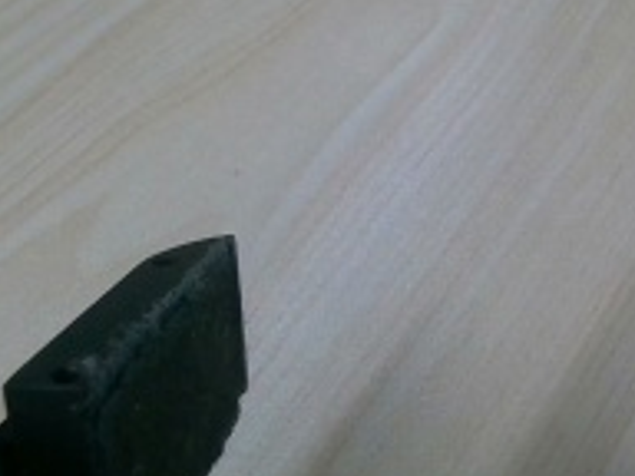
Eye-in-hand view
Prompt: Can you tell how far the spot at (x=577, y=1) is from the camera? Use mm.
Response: Its depth is about 166 mm.

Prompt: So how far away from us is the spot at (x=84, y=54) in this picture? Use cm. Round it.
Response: It's about 17 cm away.

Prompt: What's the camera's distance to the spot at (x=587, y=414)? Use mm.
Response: It's roughly 123 mm from the lens.

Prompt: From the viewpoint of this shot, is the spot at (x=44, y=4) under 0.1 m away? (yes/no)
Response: no

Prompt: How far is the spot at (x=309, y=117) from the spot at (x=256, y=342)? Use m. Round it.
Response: About 0.05 m apart.

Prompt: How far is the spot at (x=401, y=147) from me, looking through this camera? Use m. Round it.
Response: I'd say 0.15 m.

